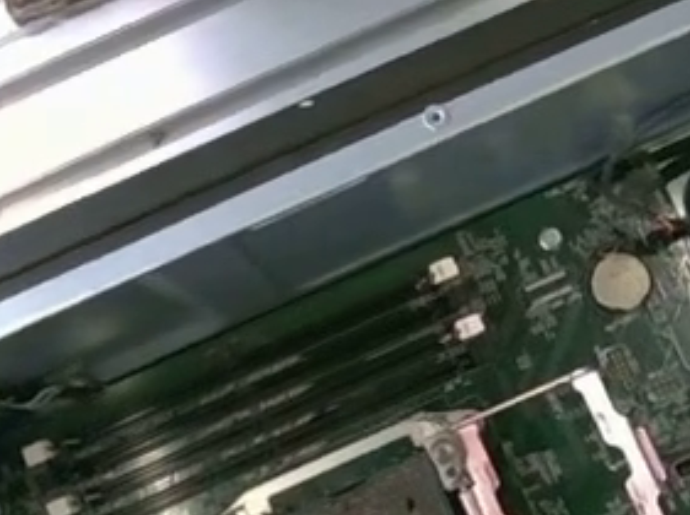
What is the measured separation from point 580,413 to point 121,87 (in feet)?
0.690

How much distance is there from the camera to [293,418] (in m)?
0.331

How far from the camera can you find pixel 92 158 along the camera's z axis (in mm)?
379

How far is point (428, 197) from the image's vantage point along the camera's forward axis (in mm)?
289

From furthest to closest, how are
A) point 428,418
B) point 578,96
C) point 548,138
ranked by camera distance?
1. point 428,418
2. point 548,138
3. point 578,96

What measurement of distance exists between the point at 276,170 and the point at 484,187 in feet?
0.424

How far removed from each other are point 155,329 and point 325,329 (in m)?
0.057

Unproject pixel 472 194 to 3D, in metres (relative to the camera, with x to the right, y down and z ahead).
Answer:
(0.041, -0.020, 0.314)

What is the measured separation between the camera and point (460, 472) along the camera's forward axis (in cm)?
32.1

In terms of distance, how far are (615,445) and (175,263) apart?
186 mm

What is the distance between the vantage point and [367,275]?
1.106ft

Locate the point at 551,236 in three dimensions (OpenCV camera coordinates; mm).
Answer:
(71, -7, 336)

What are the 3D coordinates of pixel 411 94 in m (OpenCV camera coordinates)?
(0.013, -0.031, 0.194)

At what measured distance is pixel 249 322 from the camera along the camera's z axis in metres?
0.340

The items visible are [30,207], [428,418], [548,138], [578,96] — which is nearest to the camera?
[578,96]

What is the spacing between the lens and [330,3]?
1.254ft

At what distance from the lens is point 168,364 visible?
0.338m

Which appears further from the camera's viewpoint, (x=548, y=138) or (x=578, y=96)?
(x=548, y=138)

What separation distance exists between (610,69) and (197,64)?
216mm

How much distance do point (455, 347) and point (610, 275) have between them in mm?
58

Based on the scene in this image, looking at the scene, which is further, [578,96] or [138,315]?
[138,315]

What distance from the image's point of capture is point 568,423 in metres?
0.326

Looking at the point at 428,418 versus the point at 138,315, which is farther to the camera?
the point at 428,418
